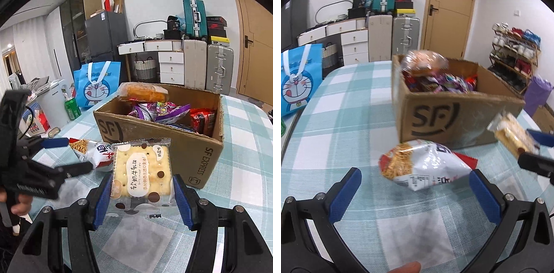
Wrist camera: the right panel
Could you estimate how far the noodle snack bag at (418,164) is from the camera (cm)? about 15.9 cm
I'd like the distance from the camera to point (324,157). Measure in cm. about 21.3 cm
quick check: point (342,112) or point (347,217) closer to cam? point (347,217)
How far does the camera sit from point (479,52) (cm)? about 229.0 cm
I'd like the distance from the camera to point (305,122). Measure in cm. about 26.5 cm
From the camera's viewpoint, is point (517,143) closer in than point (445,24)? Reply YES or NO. YES
